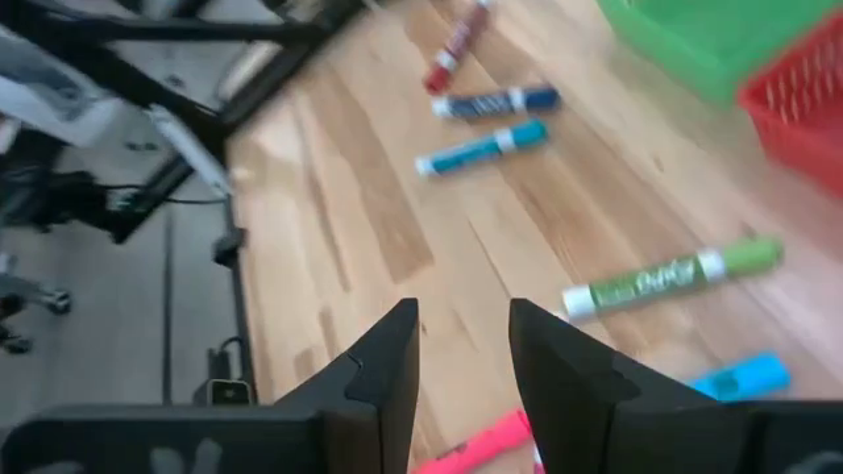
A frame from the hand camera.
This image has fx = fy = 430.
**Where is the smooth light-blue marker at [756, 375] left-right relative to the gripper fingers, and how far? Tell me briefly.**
Roughly 0.157 m right.

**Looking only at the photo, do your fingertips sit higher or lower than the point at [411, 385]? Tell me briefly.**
In the photo, the fingertips appear higher than the point at [411, 385].

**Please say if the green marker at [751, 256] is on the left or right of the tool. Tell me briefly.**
The green marker at [751, 256]? right.

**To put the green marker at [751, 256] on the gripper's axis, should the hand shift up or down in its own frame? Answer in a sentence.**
To aim directly at the green marker at [751, 256], the end effector must shift, in its own frame, down.

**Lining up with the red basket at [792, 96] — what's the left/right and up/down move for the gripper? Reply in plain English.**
0.198 m right and 0.047 m up to line up with the red basket.

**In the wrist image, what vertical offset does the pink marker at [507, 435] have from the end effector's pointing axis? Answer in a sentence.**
That's 0.152 m down, gripper frame.

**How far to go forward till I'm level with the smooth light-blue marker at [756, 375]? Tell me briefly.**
0.080 m in the pointing direction.

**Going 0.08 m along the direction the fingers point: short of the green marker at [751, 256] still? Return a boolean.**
True

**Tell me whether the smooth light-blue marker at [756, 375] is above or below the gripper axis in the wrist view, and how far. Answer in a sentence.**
Shift 0.084 m down to line up.

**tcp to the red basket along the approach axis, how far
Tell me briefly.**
0.157 m in the pointing direction.

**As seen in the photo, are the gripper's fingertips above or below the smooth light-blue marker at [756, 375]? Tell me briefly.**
The gripper's fingertips appear above the smooth light-blue marker at [756, 375] in the photo.

